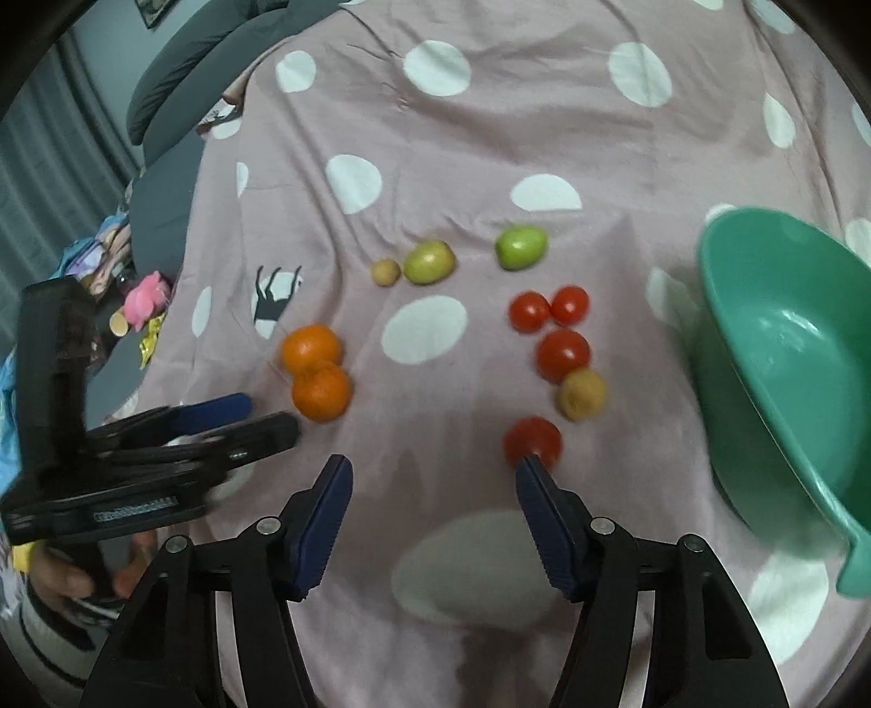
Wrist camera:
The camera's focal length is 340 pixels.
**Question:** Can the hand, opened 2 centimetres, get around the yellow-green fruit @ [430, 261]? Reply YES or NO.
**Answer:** NO

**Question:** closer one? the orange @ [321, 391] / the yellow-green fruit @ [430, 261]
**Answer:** the orange

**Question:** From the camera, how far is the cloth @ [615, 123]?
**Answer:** 21.9 centimetres

